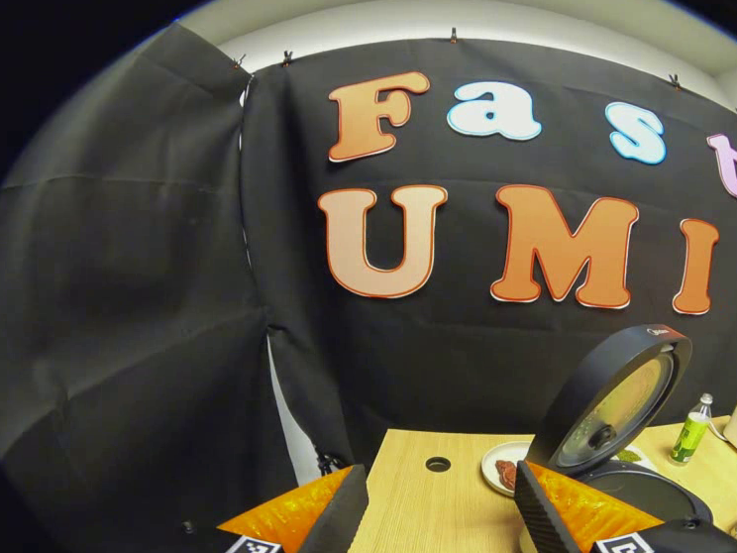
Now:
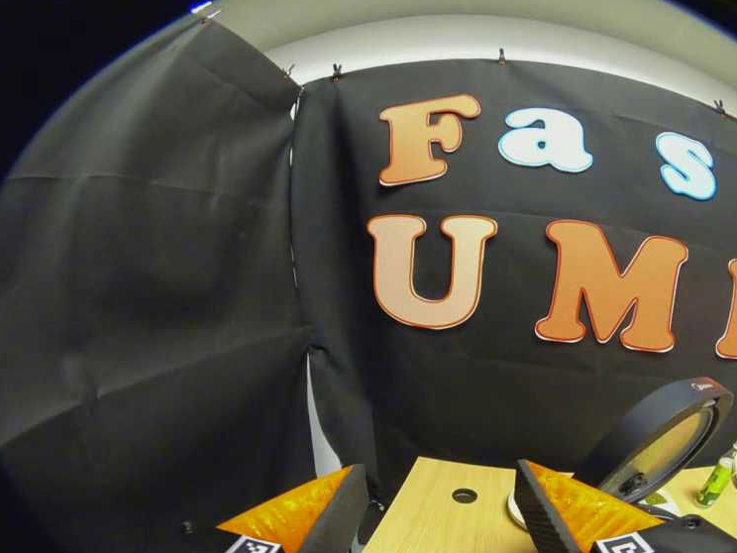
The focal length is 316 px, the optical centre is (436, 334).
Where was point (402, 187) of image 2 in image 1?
[352, 163]
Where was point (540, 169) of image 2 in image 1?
[489, 138]
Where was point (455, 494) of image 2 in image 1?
[428, 463]
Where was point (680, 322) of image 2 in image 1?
[634, 279]
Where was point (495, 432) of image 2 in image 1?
[461, 398]
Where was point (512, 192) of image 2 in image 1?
[462, 161]
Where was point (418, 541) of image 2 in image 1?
[398, 511]
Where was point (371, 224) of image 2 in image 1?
[322, 200]
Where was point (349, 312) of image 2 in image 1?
[305, 290]
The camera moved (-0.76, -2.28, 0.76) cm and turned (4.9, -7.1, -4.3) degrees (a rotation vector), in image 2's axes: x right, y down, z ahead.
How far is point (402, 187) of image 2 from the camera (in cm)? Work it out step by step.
Same point in image 1: (352, 163)
Lens distortion: too large to triangulate
Depth by eye ≈ 72.3 cm
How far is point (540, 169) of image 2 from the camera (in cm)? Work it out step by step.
Same point in image 1: (489, 138)
Lens distortion: too large to triangulate
Depth by eye ≈ 63.3 cm
